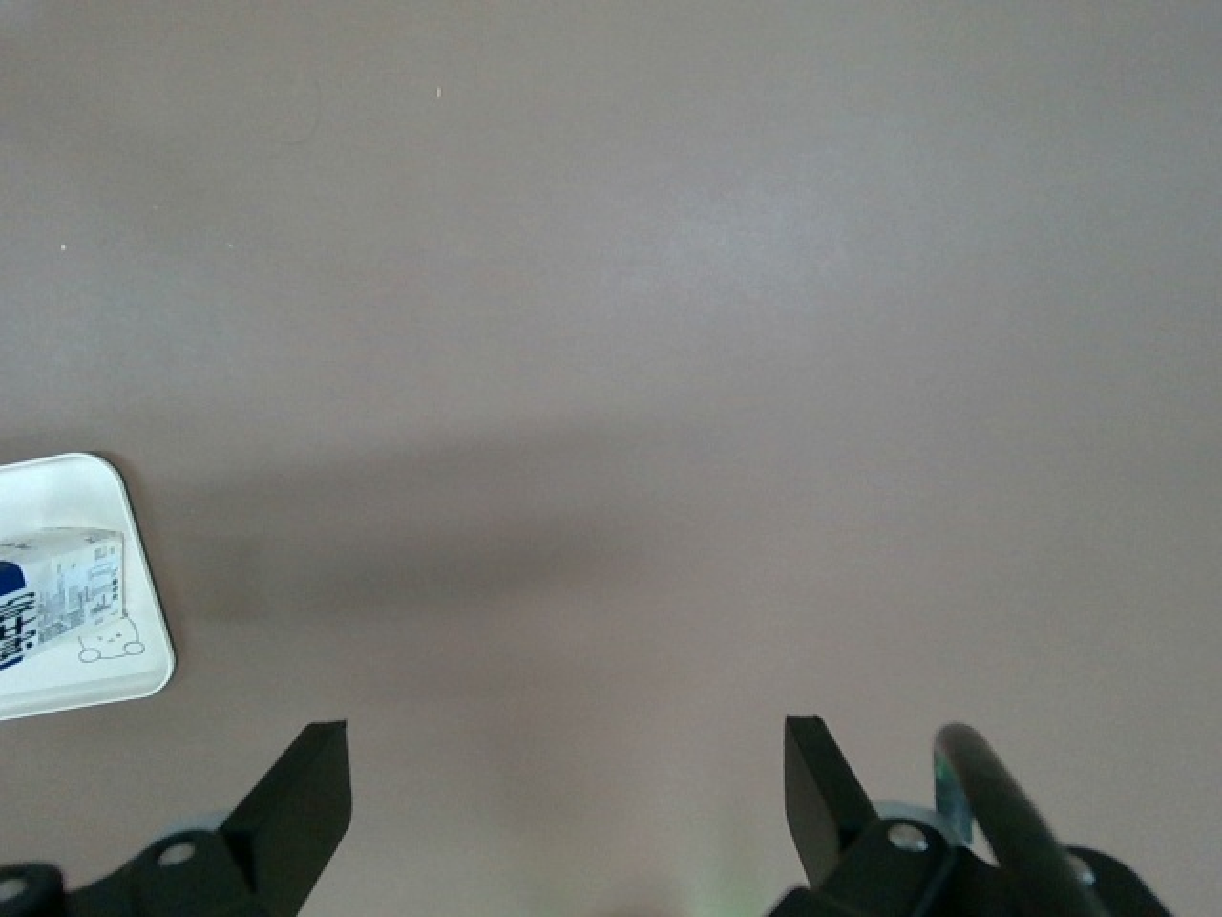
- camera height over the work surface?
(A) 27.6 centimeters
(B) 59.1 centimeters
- B
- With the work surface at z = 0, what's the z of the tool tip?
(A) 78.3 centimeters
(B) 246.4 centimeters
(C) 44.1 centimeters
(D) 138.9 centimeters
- C
